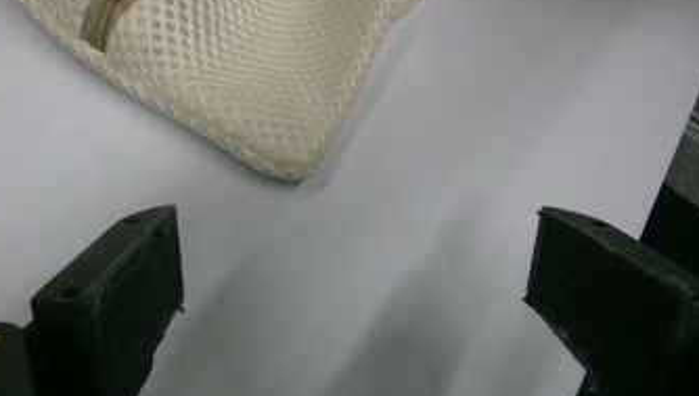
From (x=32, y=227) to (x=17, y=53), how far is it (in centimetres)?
6.2

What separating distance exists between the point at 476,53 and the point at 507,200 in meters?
0.063

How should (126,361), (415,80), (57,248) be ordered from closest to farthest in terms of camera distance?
1. (126,361)
2. (57,248)
3. (415,80)

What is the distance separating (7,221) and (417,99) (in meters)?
0.130

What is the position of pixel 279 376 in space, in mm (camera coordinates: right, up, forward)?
(-17, -44, 110)

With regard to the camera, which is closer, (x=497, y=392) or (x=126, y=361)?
(x=126, y=361)

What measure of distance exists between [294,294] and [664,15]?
0.684 ft

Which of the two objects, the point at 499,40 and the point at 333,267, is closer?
the point at 333,267

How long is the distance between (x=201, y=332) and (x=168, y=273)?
0.035 meters

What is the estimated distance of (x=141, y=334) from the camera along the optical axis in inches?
2.74

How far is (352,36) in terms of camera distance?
6.39 inches

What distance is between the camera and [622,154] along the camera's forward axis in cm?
16.8

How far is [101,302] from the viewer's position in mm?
58

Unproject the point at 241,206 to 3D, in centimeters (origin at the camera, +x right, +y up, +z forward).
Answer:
(-3.1, -0.2, 12.9)

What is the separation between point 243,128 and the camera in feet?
0.435

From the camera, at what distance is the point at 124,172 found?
0.126 metres

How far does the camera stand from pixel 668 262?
73 millimetres

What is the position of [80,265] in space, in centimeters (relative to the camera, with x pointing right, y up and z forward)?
(-4.0, -1.0, 6.4)

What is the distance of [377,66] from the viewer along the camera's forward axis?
6.51 inches

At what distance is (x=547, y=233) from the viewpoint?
88mm

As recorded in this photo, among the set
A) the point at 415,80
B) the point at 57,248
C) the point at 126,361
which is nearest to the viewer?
the point at 126,361

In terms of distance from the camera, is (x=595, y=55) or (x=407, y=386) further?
(x=595, y=55)

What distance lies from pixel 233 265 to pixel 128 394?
0.187 feet
